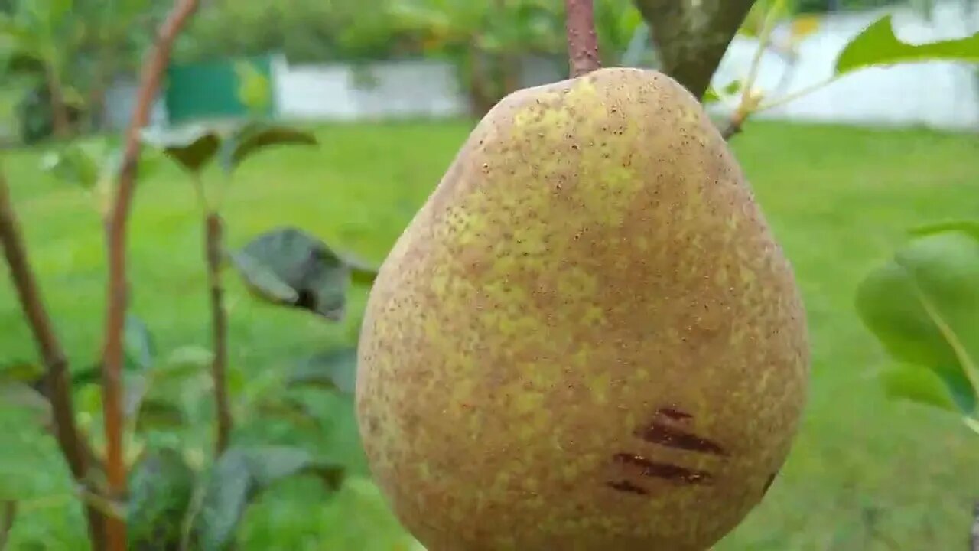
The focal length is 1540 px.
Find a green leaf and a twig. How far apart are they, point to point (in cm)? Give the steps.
Green leaf: at (248, 485), depth ≈ 46.6 cm
Twig: at (219, 330), depth ≈ 48.8 cm
Difference in the image plane ≈ 4.8 cm
Depth difference = 48.8 - 46.6 = 2.2 cm
Total distance = √(difference in the image plane² + depth difference²) = √(4.8² + 2.2²) = 5.3 cm
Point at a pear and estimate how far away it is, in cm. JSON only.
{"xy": [583, 330], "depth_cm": 29.5}
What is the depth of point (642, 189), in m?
0.30
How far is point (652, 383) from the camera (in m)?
0.29
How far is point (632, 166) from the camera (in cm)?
30.1
